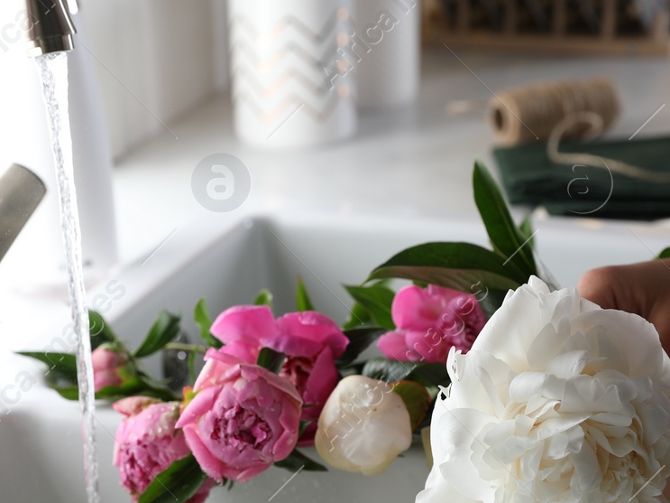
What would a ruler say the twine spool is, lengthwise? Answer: 0.12 meters
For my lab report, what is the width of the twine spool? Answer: 0.05 meters
